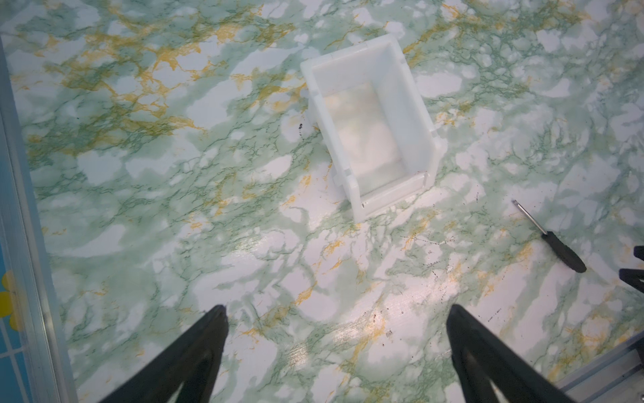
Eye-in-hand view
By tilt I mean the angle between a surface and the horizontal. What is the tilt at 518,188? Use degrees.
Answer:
roughly 0°
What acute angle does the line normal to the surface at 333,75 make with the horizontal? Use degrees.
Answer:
roughly 0°
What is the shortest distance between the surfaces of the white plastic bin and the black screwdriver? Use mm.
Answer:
roughly 167mm
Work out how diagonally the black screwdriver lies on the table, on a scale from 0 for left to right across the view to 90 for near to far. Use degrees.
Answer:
roughly 46°
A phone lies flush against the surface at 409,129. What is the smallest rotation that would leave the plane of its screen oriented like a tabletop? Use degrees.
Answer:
roughly 89°
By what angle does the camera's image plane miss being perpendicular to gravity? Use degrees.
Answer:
roughly 6°
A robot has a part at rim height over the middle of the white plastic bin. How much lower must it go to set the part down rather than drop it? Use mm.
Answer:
roughly 77mm
